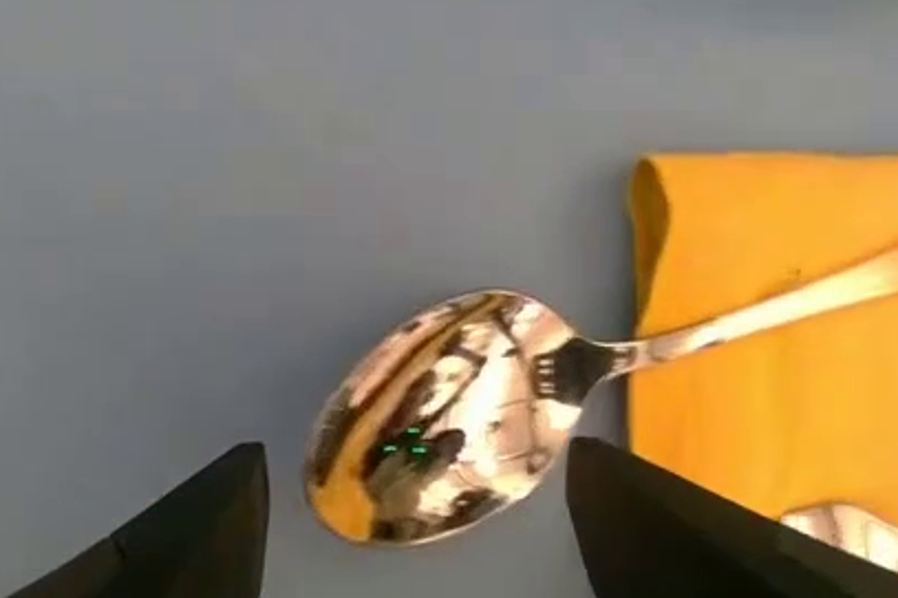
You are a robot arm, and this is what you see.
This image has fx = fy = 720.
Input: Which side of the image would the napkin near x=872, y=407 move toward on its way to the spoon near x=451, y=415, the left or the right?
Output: left
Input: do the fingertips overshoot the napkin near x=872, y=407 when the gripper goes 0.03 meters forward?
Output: No.
